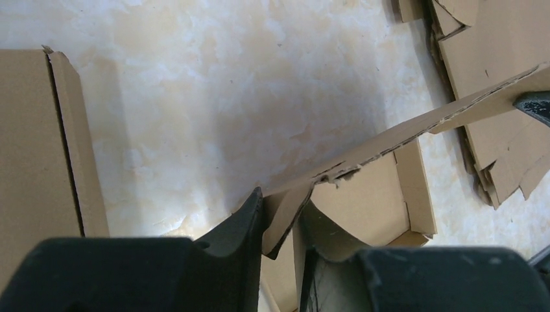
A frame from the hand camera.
Input: does the tool need to go right to center on the cardboard at x=501, y=47
Reply YES or NO.
Output: YES
Input: hmm, the plain brown corrugated paper box at x=50, y=192... left of my hand or right?
Output: In this image, the plain brown corrugated paper box at x=50, y=192 sits on the gripper's left.
Input: Estimate the distance between the camera and the cardboard at x=501, y=47. (in mm)
Output: The camera's distance to the cardboard at x=501, y=47 comes out to 387 millimeters.
